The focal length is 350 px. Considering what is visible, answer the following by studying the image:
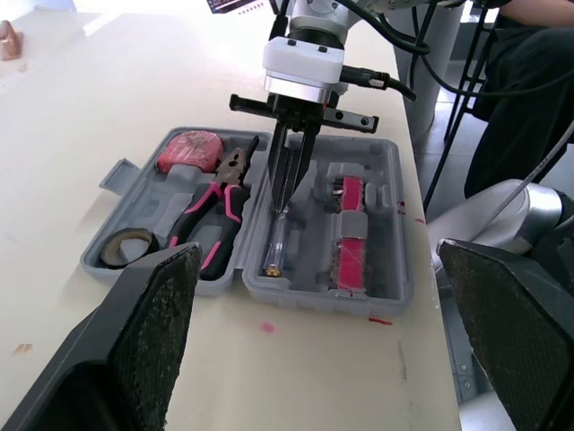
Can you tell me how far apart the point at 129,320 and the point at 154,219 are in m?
0.248

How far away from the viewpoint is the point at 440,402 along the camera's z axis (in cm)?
20.7

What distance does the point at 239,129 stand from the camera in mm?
400

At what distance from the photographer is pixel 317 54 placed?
0.198 m

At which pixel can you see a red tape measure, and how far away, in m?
(187, 151), 0.342 m

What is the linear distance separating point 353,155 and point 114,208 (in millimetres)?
223

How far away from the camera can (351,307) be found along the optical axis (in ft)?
0.763

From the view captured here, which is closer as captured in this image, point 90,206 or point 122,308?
point 122,308

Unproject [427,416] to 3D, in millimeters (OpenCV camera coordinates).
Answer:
(78, 115, 202)

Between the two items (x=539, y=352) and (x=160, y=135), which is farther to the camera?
(x=160, y=135)

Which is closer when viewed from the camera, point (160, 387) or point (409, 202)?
point (160, 387)

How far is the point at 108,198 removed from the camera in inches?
12.63

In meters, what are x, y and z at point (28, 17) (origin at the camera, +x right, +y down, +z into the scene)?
(-0.543, -0.407, 0.721)

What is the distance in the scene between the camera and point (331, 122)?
10.21 inches

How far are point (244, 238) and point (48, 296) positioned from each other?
144 mm

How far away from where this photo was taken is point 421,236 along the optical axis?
291 millimetres

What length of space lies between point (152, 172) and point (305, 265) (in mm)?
174

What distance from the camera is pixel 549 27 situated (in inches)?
31.19
